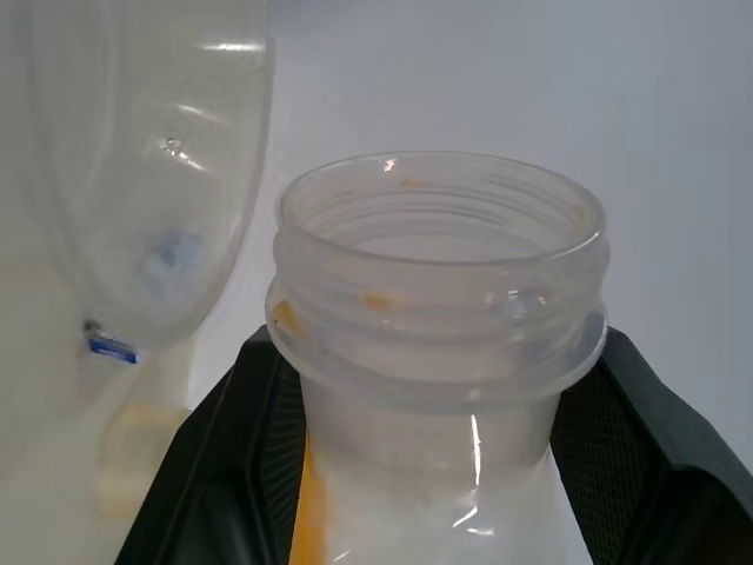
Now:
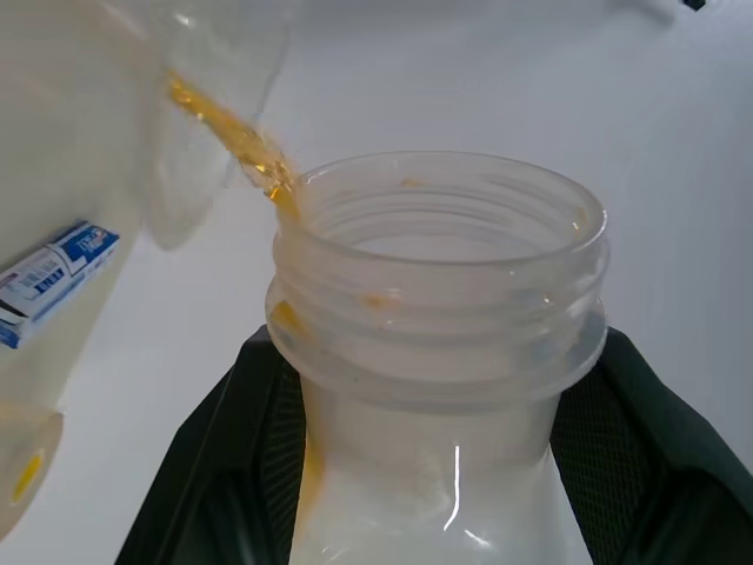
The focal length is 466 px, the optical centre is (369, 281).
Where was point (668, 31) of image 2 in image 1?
out of view
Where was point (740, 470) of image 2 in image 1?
on the gripper
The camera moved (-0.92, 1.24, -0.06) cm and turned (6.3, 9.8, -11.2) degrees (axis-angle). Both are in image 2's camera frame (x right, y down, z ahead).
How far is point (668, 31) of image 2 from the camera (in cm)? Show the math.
Same point in image 1: out of view, so can't triangulate
Depth ≈ 44.5 cm
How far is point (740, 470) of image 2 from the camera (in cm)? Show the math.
Same point in image 1: it moves with the camera, so can't triangulate
Depth ≈ 5.9 cm
